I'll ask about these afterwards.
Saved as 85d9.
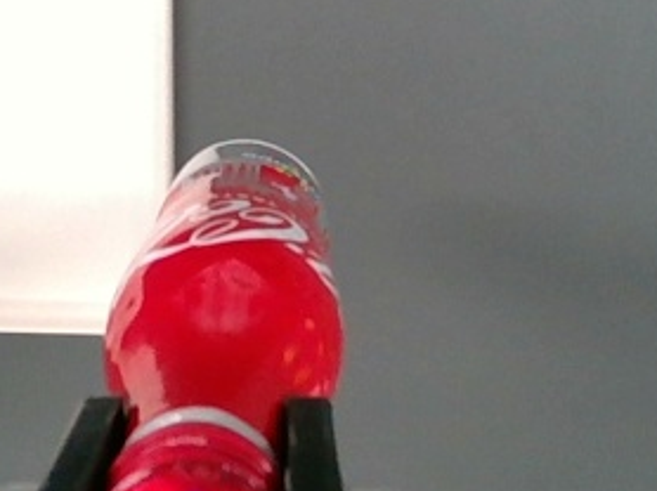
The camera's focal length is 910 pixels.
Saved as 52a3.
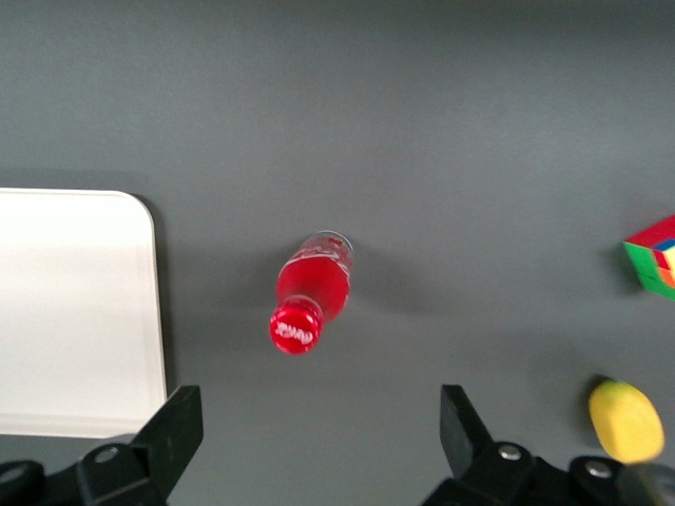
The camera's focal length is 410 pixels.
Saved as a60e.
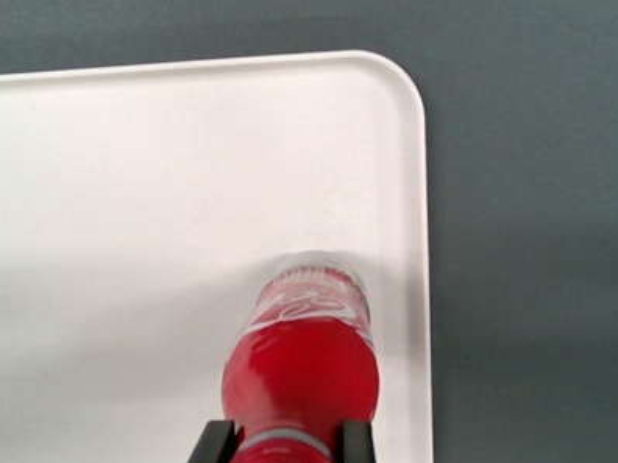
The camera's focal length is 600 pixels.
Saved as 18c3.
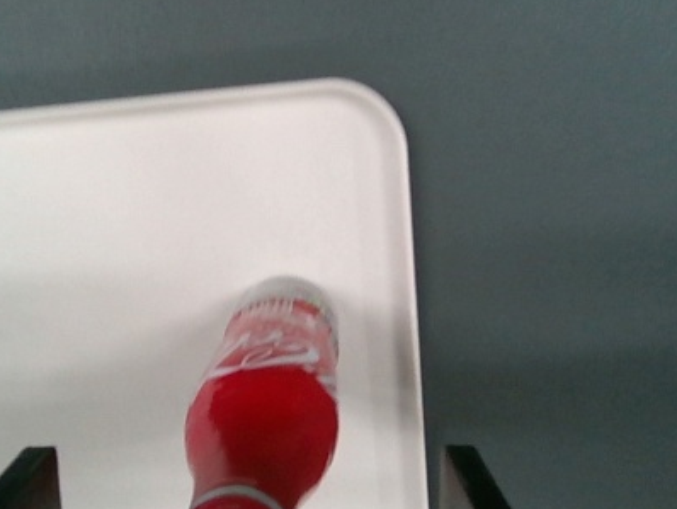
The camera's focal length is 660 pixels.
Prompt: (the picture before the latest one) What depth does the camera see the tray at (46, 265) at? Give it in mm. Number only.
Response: 313

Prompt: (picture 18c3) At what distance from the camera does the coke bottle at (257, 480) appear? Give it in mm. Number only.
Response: 165

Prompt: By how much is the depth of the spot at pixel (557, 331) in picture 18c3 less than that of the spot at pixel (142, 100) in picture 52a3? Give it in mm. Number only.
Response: 58

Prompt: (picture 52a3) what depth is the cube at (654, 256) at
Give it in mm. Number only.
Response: 353

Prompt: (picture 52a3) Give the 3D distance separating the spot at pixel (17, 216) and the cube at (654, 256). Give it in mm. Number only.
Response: 595

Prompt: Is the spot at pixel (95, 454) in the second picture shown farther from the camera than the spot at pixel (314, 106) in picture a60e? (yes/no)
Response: no

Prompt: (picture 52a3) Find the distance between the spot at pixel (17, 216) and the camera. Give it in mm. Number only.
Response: 395

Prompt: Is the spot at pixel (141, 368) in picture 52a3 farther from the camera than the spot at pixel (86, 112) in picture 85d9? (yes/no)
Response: no

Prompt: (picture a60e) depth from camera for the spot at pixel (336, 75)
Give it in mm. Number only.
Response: 292

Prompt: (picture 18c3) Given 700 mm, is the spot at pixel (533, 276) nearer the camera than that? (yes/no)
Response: yes

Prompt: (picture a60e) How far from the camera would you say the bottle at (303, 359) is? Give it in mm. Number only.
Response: 173

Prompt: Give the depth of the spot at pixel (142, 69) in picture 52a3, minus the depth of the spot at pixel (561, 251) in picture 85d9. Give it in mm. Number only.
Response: -188

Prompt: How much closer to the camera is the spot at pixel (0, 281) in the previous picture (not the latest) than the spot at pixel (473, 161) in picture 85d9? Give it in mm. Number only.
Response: 223

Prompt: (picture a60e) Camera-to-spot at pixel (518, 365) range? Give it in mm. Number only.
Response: 320

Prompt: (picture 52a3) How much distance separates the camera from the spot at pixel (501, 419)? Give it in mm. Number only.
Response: 423

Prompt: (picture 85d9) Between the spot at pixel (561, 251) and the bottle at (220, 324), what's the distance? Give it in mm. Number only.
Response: 417

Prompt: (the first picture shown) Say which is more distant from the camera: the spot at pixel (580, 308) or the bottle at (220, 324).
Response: spot at pixel (580, 308)

